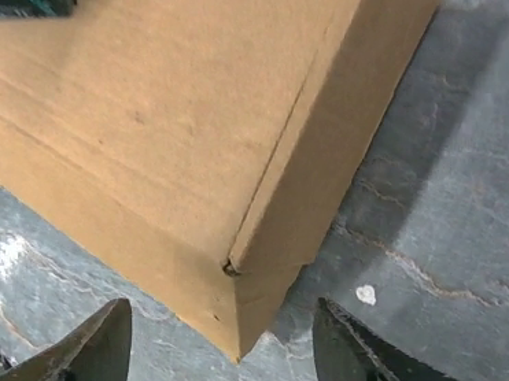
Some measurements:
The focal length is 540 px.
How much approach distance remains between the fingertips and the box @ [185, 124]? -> around 4.3 centimeters
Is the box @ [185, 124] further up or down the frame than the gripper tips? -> up
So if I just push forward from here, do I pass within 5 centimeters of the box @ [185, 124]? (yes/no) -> yes
